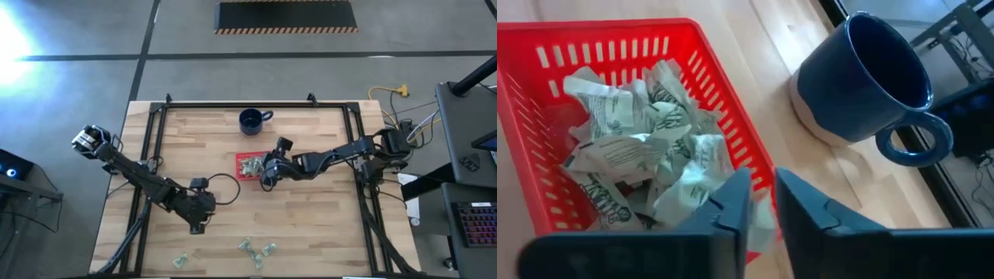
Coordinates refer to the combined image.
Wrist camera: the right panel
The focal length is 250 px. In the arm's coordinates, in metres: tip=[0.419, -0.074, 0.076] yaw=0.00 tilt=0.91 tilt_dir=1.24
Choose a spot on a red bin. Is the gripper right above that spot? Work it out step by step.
Red bin: pixel (722, 100)
Going straight down, the gripper lands at: (712, 216)
Error right in the image ~ -0.011 m, after correcting for the viewing angle (in raw pixels, the point is right of the landing spot)
Error up in the image ~ 0.066 m
Image right, in the arm's axes = (cos(yaw), sin(yaw)) = (cos(0.00), sin(0.00)) = (1.000, 0.000)
Image up, in the arm's axes = (-sin(yaw), cos(yaw)) = (0.000, 1.000)
Move = error right * image right + error up * image up = -0.011 * (1.000, 0.000) + 0.066 * (0.000, 1.000) = (-0.011, 0.066) m
Goal = tip + move = (0.419, -0.074) + (-0.011, 0.066) = (0.408, -0.008) m
Distance to move = sqrt((-0.011)**2 + 0.066**2) = 0.067 m
Lined up (within 0.02 m)? 0.067 >= 0.02, so no
